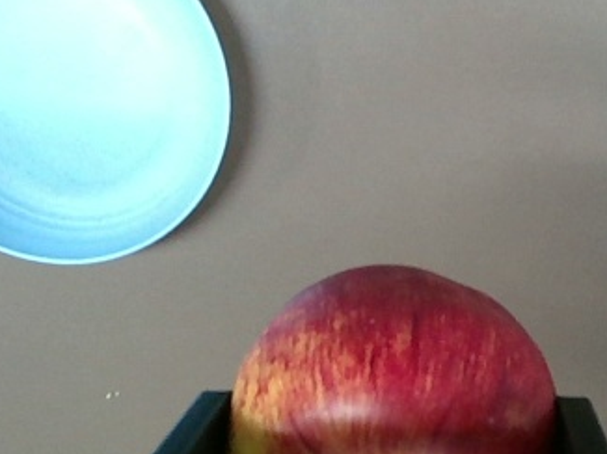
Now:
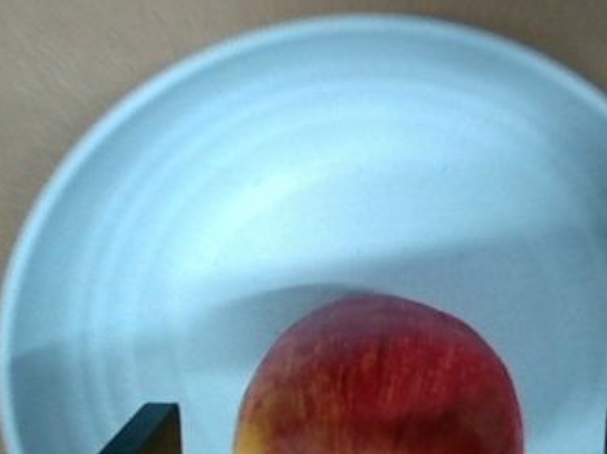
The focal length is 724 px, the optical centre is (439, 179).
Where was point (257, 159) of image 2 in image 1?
out of view
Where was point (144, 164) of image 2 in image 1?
out of view
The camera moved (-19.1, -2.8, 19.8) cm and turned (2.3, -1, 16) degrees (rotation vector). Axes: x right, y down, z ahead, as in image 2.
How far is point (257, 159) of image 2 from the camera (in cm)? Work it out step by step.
Same point in image 1: out of view, so can't triangulate
Depth by eye ≈ 20.0 cm
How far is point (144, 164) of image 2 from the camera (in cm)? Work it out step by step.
Same point in image 1: out of view, so can't triangulate
Depth by eye ≈ 19.3 cm
